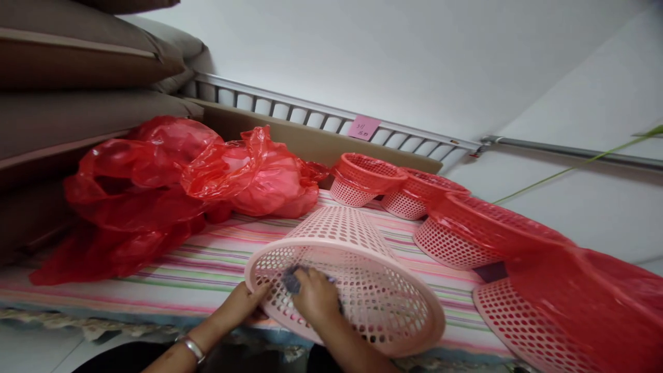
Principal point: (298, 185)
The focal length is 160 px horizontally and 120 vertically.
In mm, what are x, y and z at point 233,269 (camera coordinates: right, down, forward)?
(-152, 261, 380)

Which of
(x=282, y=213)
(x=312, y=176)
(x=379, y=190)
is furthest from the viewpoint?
(x=312, y=176)

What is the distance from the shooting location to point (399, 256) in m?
0.587

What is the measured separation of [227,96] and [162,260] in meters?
0.977

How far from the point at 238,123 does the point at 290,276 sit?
1.127m

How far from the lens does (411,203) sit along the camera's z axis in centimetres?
76.1

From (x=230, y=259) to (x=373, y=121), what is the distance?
1.034m

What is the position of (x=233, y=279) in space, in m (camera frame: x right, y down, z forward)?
(-0.142, 0.277, 0.357)

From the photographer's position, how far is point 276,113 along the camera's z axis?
90.5cm

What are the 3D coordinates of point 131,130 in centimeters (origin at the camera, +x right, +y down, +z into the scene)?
(-40.7, -17.7, 39.6)

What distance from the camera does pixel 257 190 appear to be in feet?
1.281

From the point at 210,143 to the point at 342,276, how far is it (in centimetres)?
53.8

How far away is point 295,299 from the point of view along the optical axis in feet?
1.033

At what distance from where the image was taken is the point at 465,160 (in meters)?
1.100

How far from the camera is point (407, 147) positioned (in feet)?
3.309

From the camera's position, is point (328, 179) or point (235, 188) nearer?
point (235, 188)

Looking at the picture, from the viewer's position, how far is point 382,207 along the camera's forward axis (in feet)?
2.928

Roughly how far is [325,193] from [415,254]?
0.492m

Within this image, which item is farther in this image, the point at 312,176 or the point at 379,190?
the point at 312,176

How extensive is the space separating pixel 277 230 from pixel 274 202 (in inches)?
6.59

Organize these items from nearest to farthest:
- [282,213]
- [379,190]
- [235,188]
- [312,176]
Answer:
[235,188], [282,213], [379,190], [312,176]

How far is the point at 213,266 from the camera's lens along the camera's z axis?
1.238ft

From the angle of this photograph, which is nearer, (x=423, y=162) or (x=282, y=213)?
(x=282, y=213)
